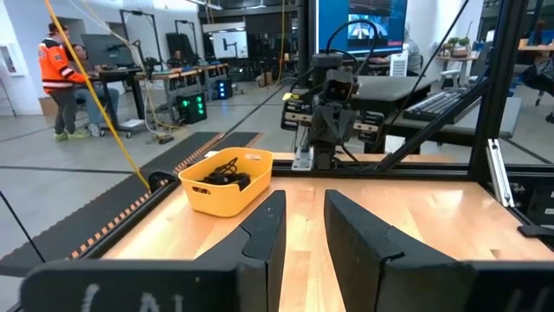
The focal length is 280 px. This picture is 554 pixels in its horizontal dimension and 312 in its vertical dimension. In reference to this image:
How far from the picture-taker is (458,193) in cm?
59.7

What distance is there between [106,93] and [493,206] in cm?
444.1

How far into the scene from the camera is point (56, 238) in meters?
1.881

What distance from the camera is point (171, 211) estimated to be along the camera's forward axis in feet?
1.926

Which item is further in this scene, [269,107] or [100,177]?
[269,107]

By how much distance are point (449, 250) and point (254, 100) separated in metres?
5.673

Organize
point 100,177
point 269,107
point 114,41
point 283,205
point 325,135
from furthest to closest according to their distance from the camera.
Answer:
point 269,107 → point 114,41 → point 100,177 → point 325,135 → point 283,205

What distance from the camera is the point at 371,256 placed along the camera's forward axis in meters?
0.063

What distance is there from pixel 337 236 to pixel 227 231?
45.6 centimetres

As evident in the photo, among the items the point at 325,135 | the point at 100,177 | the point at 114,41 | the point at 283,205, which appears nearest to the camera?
the point at 283,205

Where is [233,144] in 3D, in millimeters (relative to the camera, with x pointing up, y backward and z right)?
(176, -3491, -569)

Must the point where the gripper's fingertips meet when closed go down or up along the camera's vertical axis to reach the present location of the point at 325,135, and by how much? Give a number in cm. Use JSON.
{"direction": "up", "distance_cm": 5.9}

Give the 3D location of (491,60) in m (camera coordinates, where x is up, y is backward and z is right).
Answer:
(0.200, -0.564, 0.432)

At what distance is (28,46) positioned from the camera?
4.638 meters

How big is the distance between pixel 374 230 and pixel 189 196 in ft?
1.769

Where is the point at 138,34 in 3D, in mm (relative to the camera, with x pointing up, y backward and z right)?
(2135, -4779, -2412)

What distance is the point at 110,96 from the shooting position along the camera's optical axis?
3.900 meters

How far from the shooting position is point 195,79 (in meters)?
5.239

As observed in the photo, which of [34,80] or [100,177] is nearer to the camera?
[100,177]

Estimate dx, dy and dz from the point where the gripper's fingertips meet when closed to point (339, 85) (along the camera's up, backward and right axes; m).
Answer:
(0.147, -0.380, 0.096)

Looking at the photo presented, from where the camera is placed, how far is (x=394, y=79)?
135.5cm

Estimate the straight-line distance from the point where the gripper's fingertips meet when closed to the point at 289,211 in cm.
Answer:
46.8

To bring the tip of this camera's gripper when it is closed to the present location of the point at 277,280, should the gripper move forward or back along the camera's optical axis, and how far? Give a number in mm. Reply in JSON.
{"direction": "back", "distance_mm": 31}

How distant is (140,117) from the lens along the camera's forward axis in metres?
4.396

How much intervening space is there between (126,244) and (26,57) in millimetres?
6036

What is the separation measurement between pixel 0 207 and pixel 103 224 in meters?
1.111

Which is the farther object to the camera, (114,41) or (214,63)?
(214,63)
